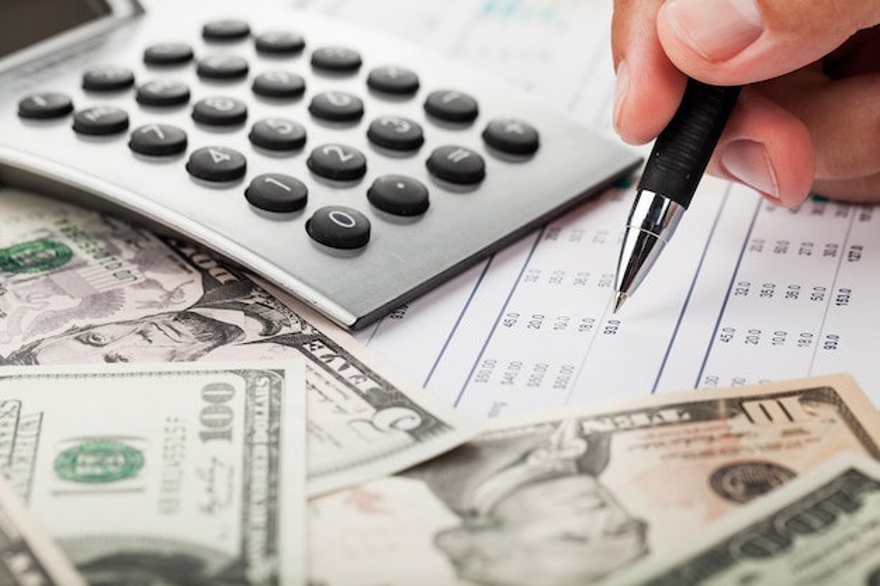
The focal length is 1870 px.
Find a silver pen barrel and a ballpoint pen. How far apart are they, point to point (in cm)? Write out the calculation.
Silver pen barrel: at (644, 241), depth ≈ 35.0 cm
Ballpoint pen: at (672, 180), depth ≈ 35.2 cm
Difference across the image ≈ 1.3 cm
Depth difference = 35.2 − 35.0 = 0.2 cm
Total distance = √(difference across the image² + depth difference²) = √(1.3² + 0.2²) = 1.3 cm
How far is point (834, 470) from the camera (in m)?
0.310
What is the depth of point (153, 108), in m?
0.398
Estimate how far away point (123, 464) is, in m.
0.310
